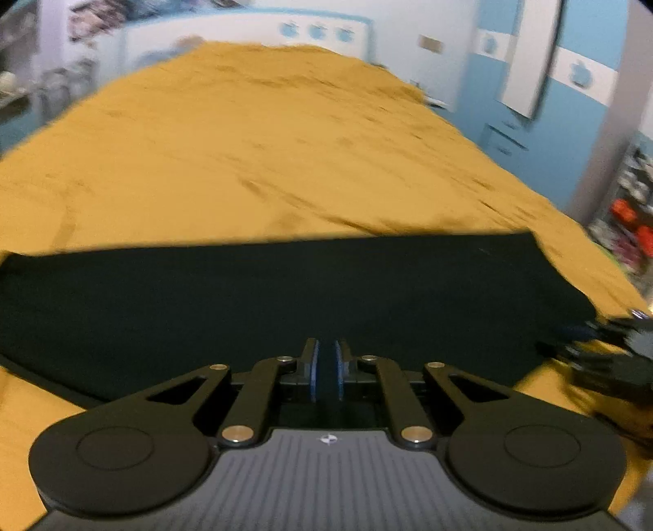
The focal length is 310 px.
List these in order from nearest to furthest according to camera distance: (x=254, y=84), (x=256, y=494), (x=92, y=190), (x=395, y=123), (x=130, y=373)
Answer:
(x=256, y=494) → (x=130, y=373) → (x=92, y=190) → (x=395, y=123) → (x=254, y=84)

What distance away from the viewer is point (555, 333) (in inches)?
10.15

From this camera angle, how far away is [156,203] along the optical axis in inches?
15.65

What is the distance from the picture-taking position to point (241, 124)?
0.708 meters

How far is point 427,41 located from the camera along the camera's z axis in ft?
4.723

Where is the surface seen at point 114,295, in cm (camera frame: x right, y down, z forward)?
(-20.5, 2.3, 23.9)

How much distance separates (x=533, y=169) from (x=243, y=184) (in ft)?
4.554

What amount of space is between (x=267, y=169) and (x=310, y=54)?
124.6 centimetres

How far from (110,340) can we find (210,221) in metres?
0.216

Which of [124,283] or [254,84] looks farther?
[254,84]

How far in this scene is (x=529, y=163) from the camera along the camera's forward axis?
1190 mm

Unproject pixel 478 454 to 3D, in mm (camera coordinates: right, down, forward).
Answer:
(32, 38, 50)

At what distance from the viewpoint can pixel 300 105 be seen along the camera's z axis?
895mm

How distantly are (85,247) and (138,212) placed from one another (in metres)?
0.103

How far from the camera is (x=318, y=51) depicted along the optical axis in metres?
1.335

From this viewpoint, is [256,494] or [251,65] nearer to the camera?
[256,494]

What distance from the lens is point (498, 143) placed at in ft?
4.520

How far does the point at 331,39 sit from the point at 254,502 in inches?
87.61

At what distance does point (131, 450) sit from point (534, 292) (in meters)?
0.395

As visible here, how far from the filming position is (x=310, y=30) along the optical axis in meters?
1.535

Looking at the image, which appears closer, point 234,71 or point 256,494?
point 256,494

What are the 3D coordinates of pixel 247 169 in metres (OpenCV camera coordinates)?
(-0.142, -0.181, 0.506)

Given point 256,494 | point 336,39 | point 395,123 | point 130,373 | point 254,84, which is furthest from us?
point 336,39
